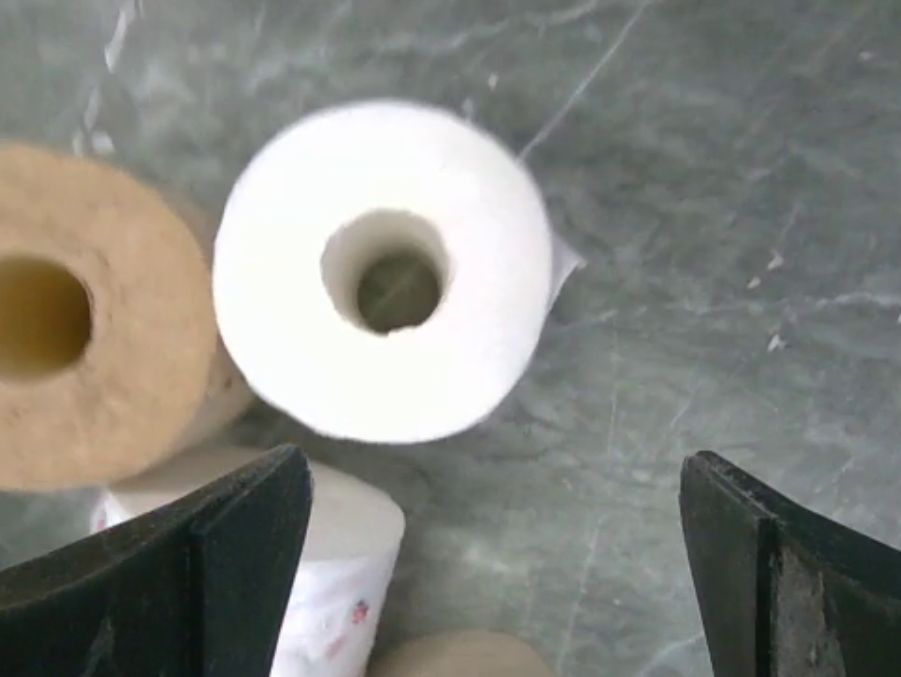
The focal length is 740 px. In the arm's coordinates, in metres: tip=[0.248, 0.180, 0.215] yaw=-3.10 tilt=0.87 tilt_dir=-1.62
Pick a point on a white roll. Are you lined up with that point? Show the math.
White roll: pixel (372, 186)
Spot straight below the gripper: (485, 420)
Offset right in the picture ~ -0.035 m
Offset up in the picture ~ 0.074 m
Picture right, in the arm's axes = (cos(yaw), sin(yaw)) = (cos(-3.10), sin(-3.10)) = (-0.999, -0.042)
Picture up, in the arm's axes = (-sin(yaw), cos(yaw)) = (0.042, -0.999)
Move = offset right * picture right + offset up * picture up = -0.035 * (-0.999, -0.042) + 0.074 * (0.042, -0.999) = (0.038, -0.072) m
Goal = tip + move = (0.248, 0.180) + (0.038, -0.072) = (0.286, 0.108) m
Length of the move = sqrt(0.038**2 + (-0.072)**2) = 0.081 m
Lined up (within 0.02 m)? 0.081 >= 0.02, so no
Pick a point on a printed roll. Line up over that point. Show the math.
Printed roll: pixel (356, 526)
Spot straight below the gripper: (485, 420)
Offset right in the picture ~ -0.046 m
Offset up in the picture ~ -0.041 m
Picture right, in the arm's axes = (cos(yaw), sin(yaw)) = (cos(-3.10), sin(-3.10)) = (-0.999, -0.042)
Picture up, in the arm's axes = (-sin(yaw), cos(yaw)) = (0.042, -0.999)
Move = offset right * picture right + offset up * picture up = -0.046 * (-0.999, -0.042) + (-0.041) * (0.042, -0.999) = (0.044, 0.043) m
Goal = tip + move = (0.248, 0.180) + (0.044, 0.043) = (0.292, 0.223) m
Length of the move = sqrt(0.044**2 + 0.043**2) = 0.062 m
Lined up before the move (within 0.02 m)? 0.062 >= 0.02, so no
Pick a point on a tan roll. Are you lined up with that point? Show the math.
Tan roll: pixel (73, 363)
Spot straight below the gripper: (485, 420)
Offset right in the picture ~ -0.137 m
Offset up in the picture ~ 0.019 m
Picture right, in the arm's axes = (cos(yaw), sin(yaw)) = (cos(-3.10), sin(-3.10)) = (-0.999, -0.042)
Picture up, in the arm's axes = (-sin(yaw), cos(yaw)) = (0.042, -0.999)
Move = offset right * picture right + offset up * picture up = -0.137 * (-0.999, -0.042) + 0.019 * (0.042, -0.999) = (0.138, -0.013) m
Goal = tip + move = (0.248, 0.180) + (0.138, -0.013) = (0.386, 0.167) m
Length of the move = sqrt(0.138**2 + (-0.013)**2) = 0.139 m
Lined up (within 0.02 m)? 0.139 >= 0.02, so no
